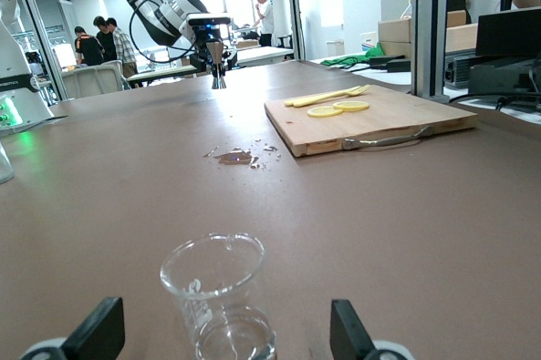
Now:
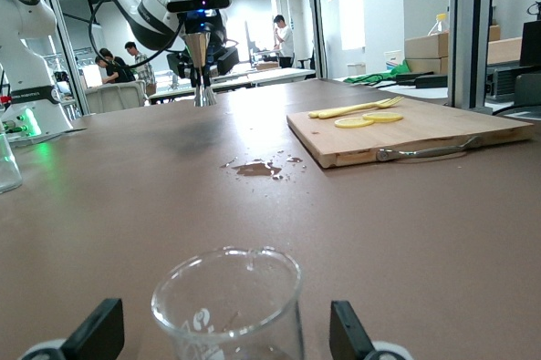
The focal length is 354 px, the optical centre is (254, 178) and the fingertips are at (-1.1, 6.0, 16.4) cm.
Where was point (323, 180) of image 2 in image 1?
[295, 169]
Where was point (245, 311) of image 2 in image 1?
[226, 280]
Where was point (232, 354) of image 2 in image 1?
[218, 310]
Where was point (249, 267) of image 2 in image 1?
[228, 248]
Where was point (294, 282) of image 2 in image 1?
[259, 257]
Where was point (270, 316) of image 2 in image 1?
[243, 279]
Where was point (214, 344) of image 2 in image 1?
[205, 301]
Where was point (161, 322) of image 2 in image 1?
[167, 286]
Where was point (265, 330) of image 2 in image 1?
[240, 289]
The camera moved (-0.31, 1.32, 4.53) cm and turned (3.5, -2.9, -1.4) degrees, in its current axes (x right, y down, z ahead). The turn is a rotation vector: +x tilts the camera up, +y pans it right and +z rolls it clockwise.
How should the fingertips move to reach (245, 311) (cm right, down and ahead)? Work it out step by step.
In image 1: (226, 280)
Lens distortion: small
With the camera's turn undone = (226, 280) rotated by (-3.5, 2.9, 1.4) degrees = (241, 303)
Disparity in y = 303 − 311 = -8 px, too small to triangulate
Depth ≈ 17.9 cm
Right of the camera = (x − centre x) × depth ÷ focal length = (245 − 254) × 17.9 ÷ 354 = -0.5 cm
Down from the camera = (y − centre y) × depth ÷ focal length = (311 − 178) × 17.9 ÷ 354 = 6.7 cm
From the fingertips = (right, down, depth) − fingertips = (-0.5, 6.7, 17.9) − (-1.1, 6.0, 16.4) = (0.6, 0.7, 1.5) cm
Between the fingers? maybe
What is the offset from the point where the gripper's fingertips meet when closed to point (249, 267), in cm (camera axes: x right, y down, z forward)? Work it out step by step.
In image 1: (228, 248)
Lens distortion: small
With the camera's turn undone = (228, 248) rotated by (-3.5, 2.9, 1.4) degrees = (244, 270)
Disparity in x = 244 − 249 = -5 px, too small to triangulate
Depth ≈ 18.5 cm
Right of the camera = (x − centre x) × depth ÷ focal length = (249 − 254) × 18.5 ÷ 354 = -0.3 cm
Down from the camera = (y − centre y) × depth ÷ focal length = (267 − 178) × 18.5 ÷ 354 = 4.7 cm
From the fingertips = (right, down, depth) − fingertips = (-0.3, 4.7, 18.5) − (-1.1, 6.0, 16.4) = (0.8, -1.3, 2.1) cm
Between the fingers? no
